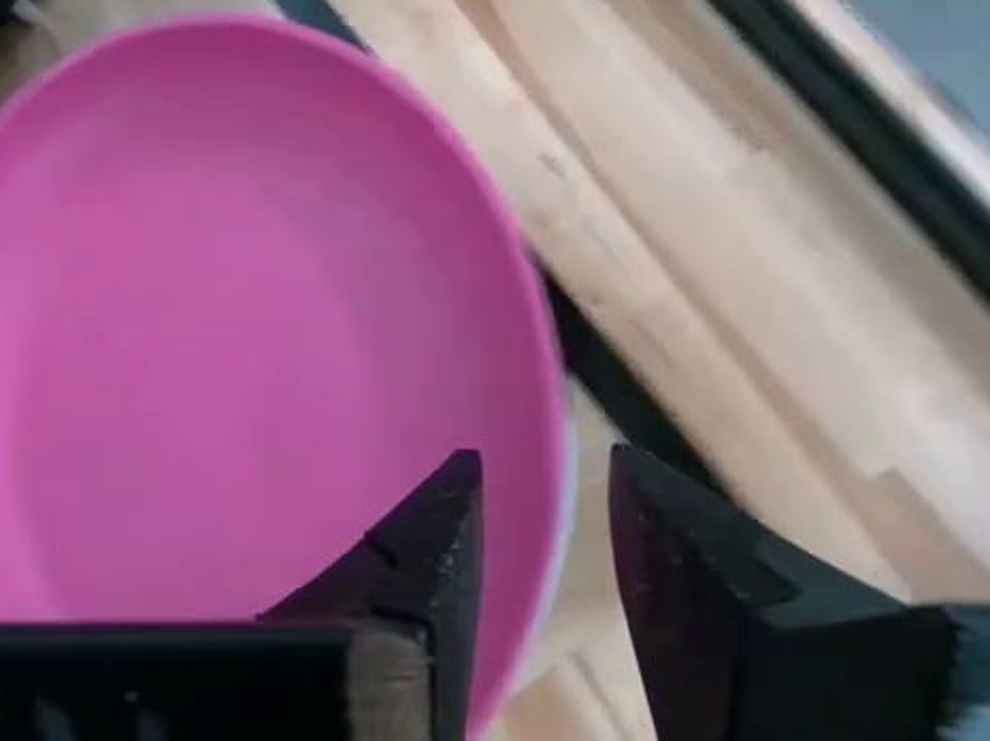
the pink plate at (220, 316) offset from gripper (L/R): 8.6 centimeters to the left.
approach-axis distance from the fingertips to the pink plate at (220, 316): 9.2 centimeters.
